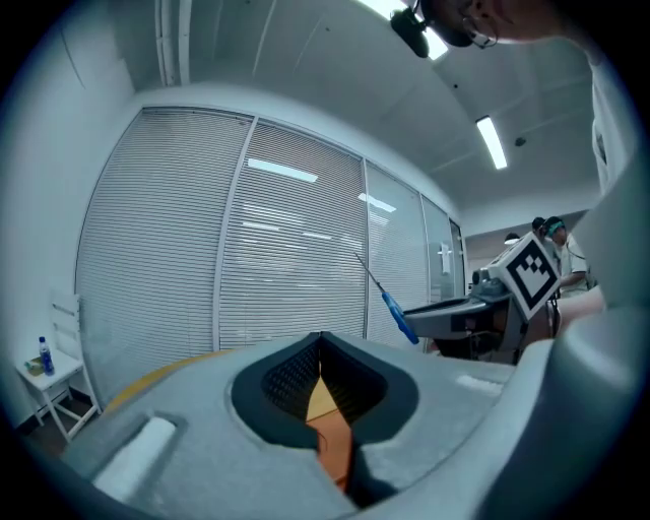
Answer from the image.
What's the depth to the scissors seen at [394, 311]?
17.2 cm
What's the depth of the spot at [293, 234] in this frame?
101.6 cm
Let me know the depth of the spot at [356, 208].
132.0 cm
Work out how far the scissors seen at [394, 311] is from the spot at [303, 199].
106.7 cm
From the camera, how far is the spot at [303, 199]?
108.4 cm
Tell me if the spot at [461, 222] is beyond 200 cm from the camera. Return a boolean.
true
